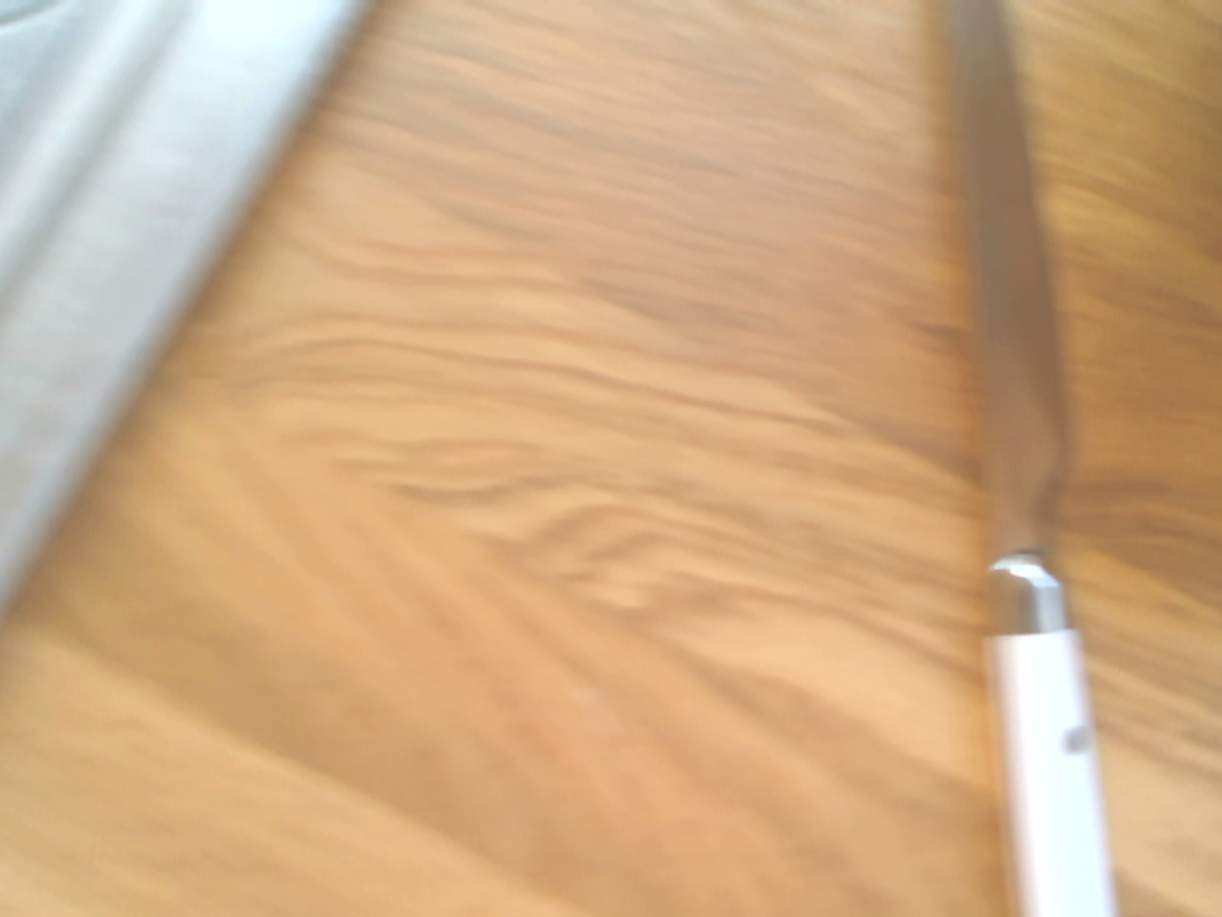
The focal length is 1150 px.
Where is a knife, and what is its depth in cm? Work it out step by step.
Pixel: (1058, 830)
Endpoints: (986, 462), (1066, 454)
Size in pixels = √((1066 − 986)² + (462 − 454)²) = 80 px
Actual size ≈ 1.5 cm
Distance = focal length × actual size / size in pixels = 1150 × 1.5 / 80 = 21.6 cm
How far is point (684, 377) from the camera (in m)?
0.216
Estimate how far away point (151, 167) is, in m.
0.213
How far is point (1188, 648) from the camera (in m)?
0.213
